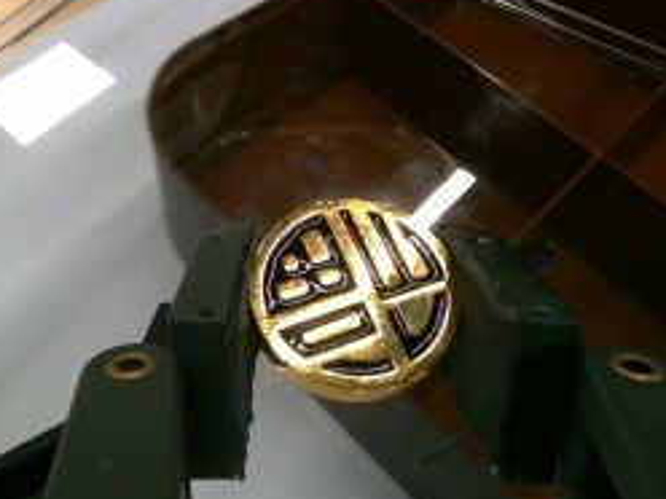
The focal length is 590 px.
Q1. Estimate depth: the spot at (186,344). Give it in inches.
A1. 2.9

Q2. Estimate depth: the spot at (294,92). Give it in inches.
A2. 10.8

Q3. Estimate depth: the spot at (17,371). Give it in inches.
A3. 8.0

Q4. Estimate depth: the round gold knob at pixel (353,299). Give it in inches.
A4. 3.6

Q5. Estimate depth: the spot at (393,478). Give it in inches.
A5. 8.0

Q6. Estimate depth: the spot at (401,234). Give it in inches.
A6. 3.9

